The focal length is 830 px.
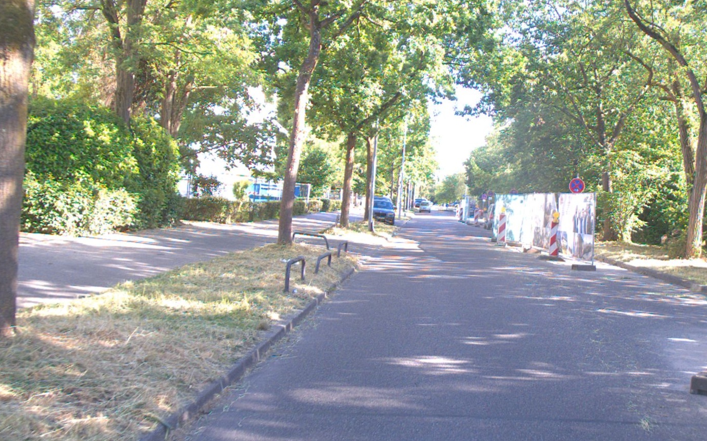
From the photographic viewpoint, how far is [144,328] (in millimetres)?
8075

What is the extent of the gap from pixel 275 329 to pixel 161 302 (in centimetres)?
179

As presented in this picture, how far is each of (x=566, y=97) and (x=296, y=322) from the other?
3277 centimetres

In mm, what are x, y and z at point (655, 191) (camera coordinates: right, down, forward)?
(13069, -1178, 35115)

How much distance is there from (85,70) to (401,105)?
51.7 ft

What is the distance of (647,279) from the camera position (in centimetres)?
1902

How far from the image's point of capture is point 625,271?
70.7ft

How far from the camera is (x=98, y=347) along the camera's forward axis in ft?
21.9

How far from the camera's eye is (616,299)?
1409cm

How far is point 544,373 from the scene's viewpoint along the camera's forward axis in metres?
7.57

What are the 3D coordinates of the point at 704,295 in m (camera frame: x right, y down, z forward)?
(6.85, 1.41, 15.83)

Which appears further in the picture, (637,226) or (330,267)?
(637,226)

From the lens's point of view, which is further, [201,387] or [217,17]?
[217,17]

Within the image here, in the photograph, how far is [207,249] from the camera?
1969 centimetres

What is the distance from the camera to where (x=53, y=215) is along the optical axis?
62.2 ft

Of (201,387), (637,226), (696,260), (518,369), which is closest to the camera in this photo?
(201,387)

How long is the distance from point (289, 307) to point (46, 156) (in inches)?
452

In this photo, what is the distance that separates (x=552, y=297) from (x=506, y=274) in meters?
4.54

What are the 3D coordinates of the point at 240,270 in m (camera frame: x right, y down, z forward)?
(-1.87, 0.78, 13.91)

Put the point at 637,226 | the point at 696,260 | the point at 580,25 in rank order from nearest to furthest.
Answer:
the point at 696,260
the point at 580,25
the point at 637,226

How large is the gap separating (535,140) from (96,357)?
4347 centimetres

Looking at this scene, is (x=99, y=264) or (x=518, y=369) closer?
(x=518, y=369)

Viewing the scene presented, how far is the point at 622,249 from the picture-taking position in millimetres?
28987
